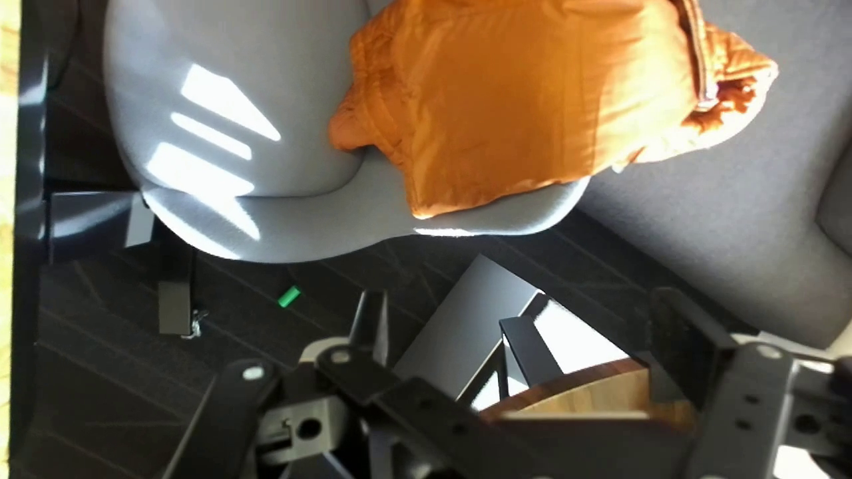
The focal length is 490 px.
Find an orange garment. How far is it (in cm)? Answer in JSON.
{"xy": [519, 100], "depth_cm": 55.8}
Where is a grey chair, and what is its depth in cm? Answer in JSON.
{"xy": [320, 226], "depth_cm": 91.3}
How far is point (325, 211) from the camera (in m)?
0.933
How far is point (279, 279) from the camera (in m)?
1.300
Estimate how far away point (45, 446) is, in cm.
128.9
